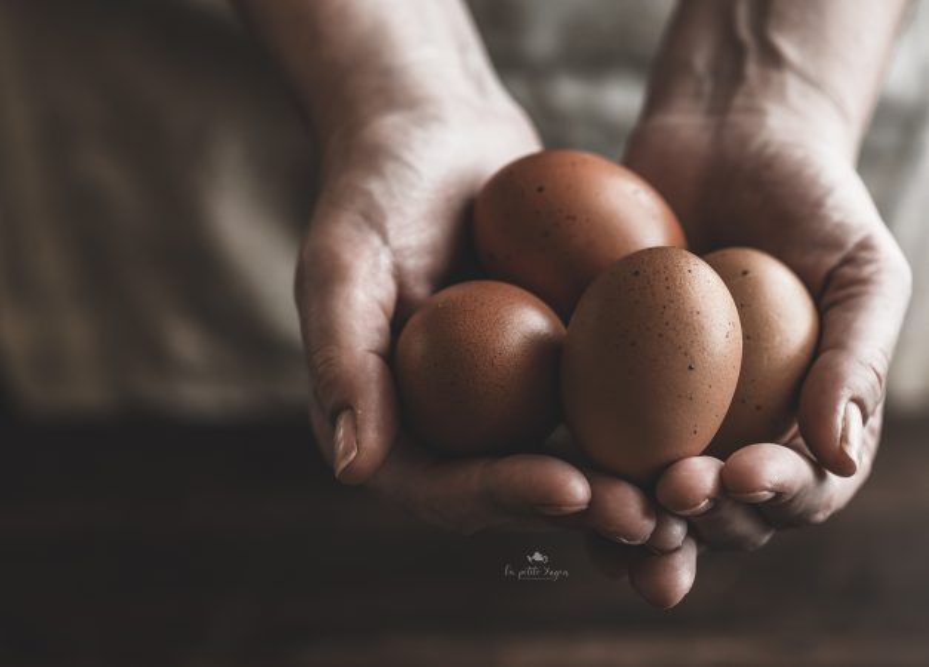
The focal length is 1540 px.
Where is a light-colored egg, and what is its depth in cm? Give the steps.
Location: (765, 346)
Opposite edges: (763, 440), (768, 255)
Span in pixels = sqrt((768 - 763)^2 + (440 - 255)^2) = 185 px
True span: about 4.8 cm
Distance = focal length * true span / span in pixels = 1540 * 4.8 / 185 = 40.0 cm
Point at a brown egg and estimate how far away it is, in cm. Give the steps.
Location: (651, 363)
Opposite edges: (621, 476), (677, 248)
Span in pixels = sqrt((677 - 621)^2 + (476 - 248)^2) = 235 px
True span: about 5.6 cm
Distance = focal length * true span / span in pixels = 1540 * 5.6 / 235 = 36.7 cm
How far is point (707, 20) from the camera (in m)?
0.525
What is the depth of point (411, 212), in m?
0.440
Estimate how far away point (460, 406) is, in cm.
38.3
